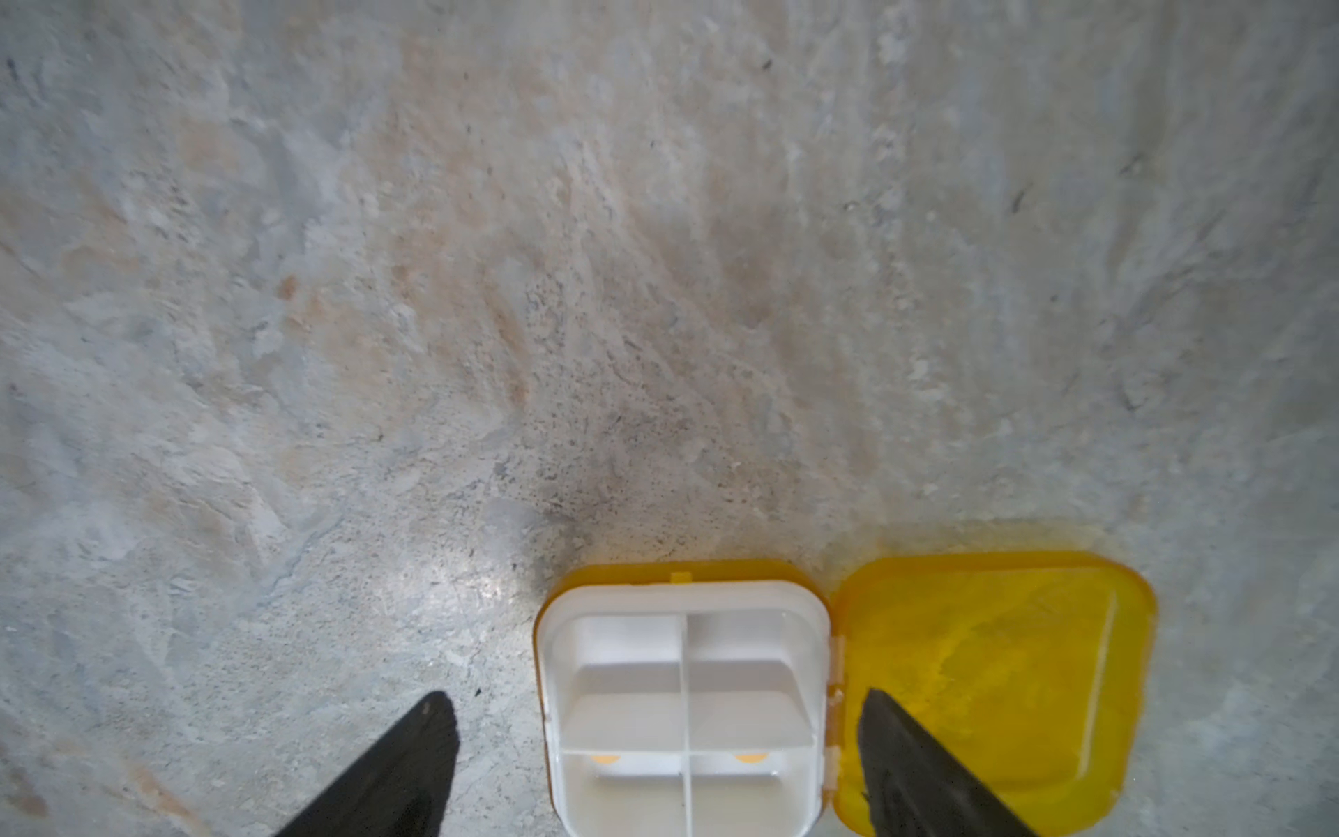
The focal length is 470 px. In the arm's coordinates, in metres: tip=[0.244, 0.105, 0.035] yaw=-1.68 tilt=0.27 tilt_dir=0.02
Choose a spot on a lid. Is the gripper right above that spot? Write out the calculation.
Lid: pixel (1006, 643)
Going straight down, the gripper lands at: (655, 628)
Gap right in the picture ≈ 0.090 m
Gap up in the picture ≈ 0.000 m
Picture right, in the arm's axes = (cos(yaw), sin(yaw)) = (cos(-1.68), sin(-1.68)) = (-0.109, -0.994)
Picture up, in the arm's axes = (-sin(yaw), cos(yaw)) = (0.994, -0.109)
Move = gap right * picture right + gap up * picture up = 0.090 * (-0.109, -0.994) + 0.000 * (0.994, -0.109) = (-0.010, -0.089) m
New position = tip + move = (0.244, 0.105) + (-0.010, -0.089) = (0.234, 0.016) m
Distance to move = sqrt((-0.010)^2 + (-0.089)^2) = 0.090 m
Lined up (within 0.02 m)? 0.090 >= 0.02, so no
